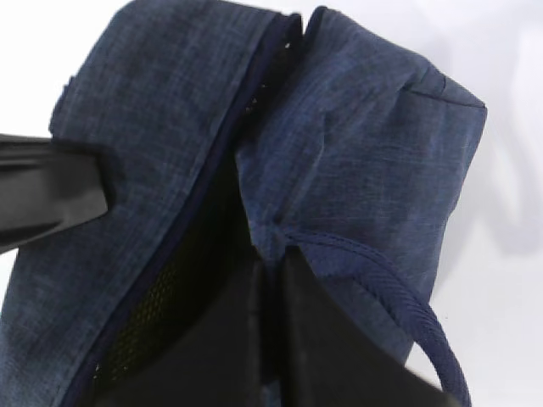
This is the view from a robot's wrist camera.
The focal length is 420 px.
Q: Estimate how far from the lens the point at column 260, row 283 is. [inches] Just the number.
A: 3.8
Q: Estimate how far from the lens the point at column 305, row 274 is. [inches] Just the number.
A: 3.9
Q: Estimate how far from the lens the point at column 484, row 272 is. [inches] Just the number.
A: 11.1
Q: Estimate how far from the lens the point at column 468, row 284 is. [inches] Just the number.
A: 11.3
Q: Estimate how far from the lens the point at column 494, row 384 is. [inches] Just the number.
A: 10.8
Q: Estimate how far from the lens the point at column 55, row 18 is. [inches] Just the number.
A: 21.1
